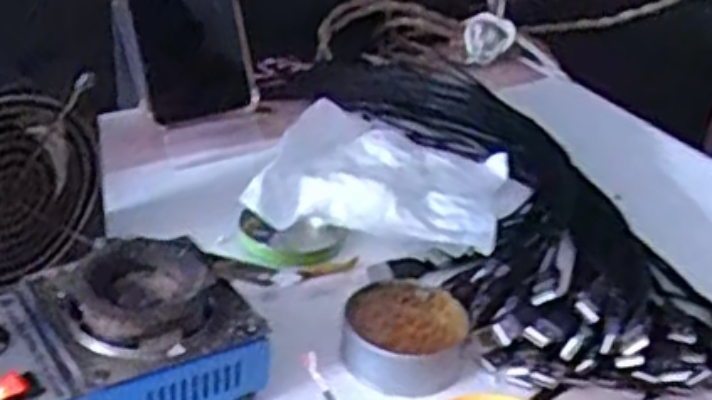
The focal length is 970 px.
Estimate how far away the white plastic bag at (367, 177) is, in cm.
62.5
